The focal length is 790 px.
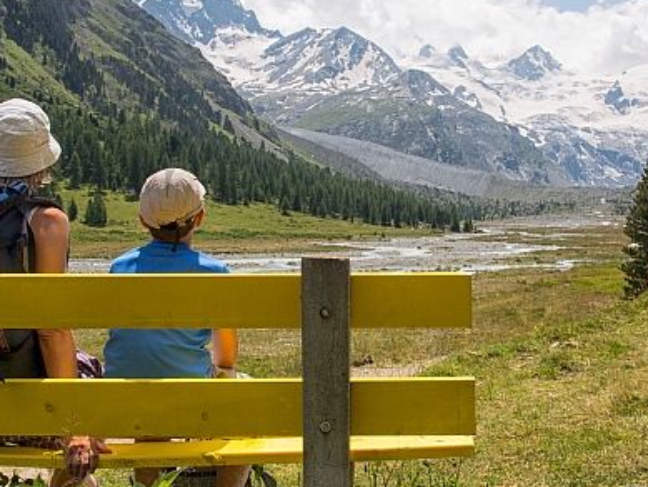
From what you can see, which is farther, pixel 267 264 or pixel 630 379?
pixel 267 264

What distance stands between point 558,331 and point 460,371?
7.59 ft

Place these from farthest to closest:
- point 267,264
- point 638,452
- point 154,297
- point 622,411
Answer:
point 267,264 > point 622,411 > point 638,452 > point 154,297

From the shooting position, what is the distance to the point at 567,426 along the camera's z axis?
798 centimetres

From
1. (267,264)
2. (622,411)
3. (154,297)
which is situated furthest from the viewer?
(267,264)

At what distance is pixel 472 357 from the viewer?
14.5 meters

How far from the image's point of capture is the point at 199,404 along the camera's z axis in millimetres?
3753

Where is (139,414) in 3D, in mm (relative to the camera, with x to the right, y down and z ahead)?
(-856, 783, 3795)

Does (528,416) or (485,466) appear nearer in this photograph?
(485,466)

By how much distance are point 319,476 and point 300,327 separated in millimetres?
692

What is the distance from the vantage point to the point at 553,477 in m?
6.46

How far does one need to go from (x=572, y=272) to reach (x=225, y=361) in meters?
61.3

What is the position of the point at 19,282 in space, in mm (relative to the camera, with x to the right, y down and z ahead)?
(-1389, 170, 3689)

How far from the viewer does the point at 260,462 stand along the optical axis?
4.06 meters

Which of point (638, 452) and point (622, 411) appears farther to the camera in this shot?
point (622, 411)

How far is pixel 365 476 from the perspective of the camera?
284 inches

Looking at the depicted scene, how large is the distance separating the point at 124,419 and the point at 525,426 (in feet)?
18.3

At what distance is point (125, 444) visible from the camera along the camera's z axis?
174 inches

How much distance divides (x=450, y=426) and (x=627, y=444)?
3911mm

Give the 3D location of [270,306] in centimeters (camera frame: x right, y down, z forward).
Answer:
(-24, 27, 361)

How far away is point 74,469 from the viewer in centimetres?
403

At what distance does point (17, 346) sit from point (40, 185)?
1079mm

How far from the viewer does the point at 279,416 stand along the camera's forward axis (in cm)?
374
